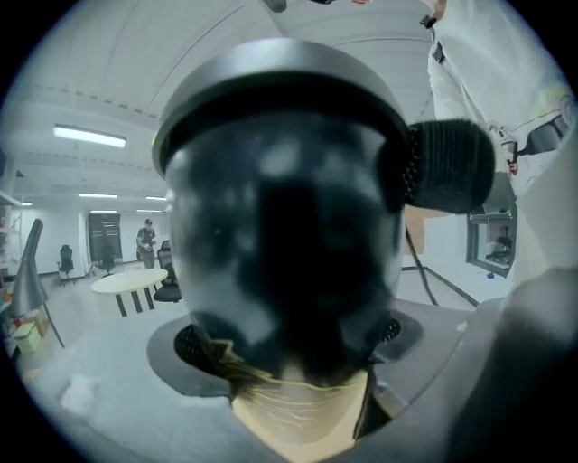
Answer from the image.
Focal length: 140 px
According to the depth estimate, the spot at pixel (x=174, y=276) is 1.6 meters from the camera.
